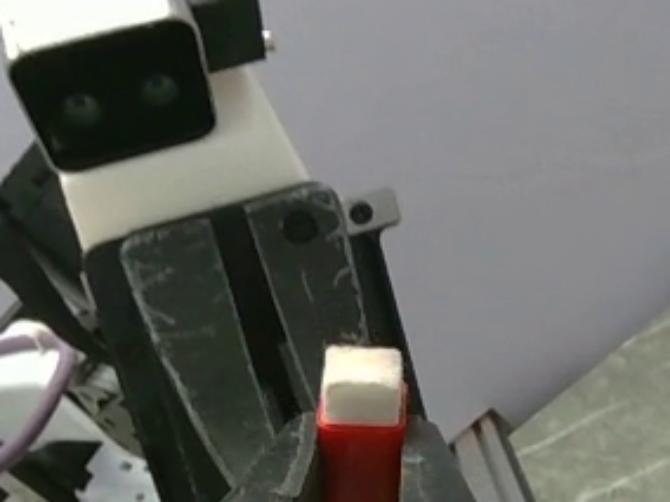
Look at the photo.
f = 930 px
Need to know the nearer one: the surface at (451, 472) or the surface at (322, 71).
The surface at (451, 472).

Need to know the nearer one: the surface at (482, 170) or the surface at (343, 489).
The surface at (343, 489).

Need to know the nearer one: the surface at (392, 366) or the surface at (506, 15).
The surface at (392, 366).

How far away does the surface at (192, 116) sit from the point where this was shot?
22.5 centimeters.

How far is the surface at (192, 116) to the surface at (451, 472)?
13.4 centimeters.

